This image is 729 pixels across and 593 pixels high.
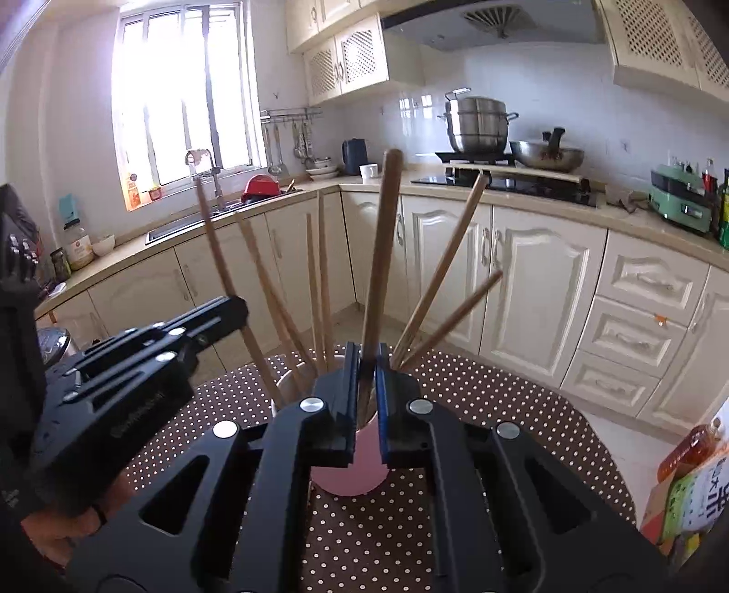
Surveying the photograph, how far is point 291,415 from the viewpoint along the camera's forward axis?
75 millimetres

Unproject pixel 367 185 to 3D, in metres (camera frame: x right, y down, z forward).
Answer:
(0.001, -0.424, 1.161)

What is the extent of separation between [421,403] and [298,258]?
1.261m

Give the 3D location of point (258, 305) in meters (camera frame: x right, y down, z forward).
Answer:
(-0.488, 0.093, 1.199)

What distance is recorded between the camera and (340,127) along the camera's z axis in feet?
5.903

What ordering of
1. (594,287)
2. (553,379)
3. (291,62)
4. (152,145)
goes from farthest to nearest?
(291,62), (152,145), (553,379), (594,287)

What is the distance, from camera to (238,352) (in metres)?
1.181

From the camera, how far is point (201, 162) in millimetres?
1239

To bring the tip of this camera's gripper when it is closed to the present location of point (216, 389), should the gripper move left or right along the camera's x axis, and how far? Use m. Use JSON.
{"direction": "left", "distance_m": 0.218}

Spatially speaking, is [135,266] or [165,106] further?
[165,106]

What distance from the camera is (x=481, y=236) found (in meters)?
0.878

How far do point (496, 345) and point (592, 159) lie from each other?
903mm

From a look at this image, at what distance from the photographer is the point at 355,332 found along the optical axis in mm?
1572

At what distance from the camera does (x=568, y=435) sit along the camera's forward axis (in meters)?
0.202

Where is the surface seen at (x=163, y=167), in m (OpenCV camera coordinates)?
(-1.115, -0.644, 1.149)

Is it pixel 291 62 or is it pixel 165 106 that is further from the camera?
pixel 291 62

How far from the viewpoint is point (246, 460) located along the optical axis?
0.064 metres

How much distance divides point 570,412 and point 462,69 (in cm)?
146.5

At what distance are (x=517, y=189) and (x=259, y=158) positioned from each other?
57.34 inches

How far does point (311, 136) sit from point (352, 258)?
3.113 feet

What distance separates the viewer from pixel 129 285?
0.749 m

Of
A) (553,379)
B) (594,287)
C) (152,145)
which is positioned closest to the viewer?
(594,287)

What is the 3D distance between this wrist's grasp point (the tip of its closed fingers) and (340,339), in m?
1.443

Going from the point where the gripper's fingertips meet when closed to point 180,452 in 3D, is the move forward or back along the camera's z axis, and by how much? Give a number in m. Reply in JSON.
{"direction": "forward", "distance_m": 0.108}

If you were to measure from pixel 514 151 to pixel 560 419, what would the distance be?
0.918m

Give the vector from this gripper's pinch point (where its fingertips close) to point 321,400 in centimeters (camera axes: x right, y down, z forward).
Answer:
(-1.5, 0.0, -4.6)

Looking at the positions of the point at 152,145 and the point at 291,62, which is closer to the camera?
the point at 152,145
